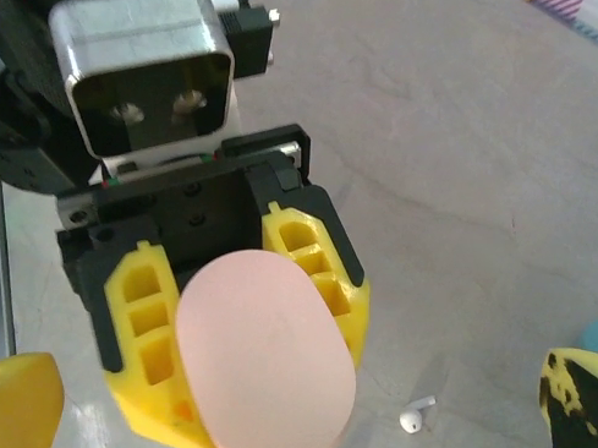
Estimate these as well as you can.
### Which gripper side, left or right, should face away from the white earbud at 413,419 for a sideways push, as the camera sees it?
left

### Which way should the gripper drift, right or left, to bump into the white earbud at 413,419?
right

